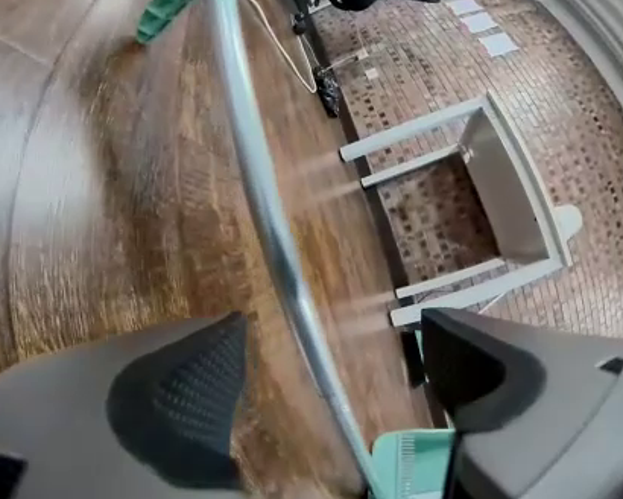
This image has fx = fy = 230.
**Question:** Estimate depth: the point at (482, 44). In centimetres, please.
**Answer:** 101.4 centimeters

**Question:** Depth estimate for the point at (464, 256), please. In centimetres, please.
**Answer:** 121.9 centimeters

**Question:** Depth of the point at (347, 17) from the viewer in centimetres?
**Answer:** 138.4 centimeters

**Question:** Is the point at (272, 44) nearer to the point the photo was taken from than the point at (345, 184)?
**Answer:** yes

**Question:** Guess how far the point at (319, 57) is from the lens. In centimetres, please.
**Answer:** 149.5 centimeters

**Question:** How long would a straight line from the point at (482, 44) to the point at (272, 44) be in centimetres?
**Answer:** 179.7 centimeters

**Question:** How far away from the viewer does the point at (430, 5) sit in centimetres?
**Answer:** 110.5 centimeters

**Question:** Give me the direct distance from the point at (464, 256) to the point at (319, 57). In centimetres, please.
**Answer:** 190.0 centimeters

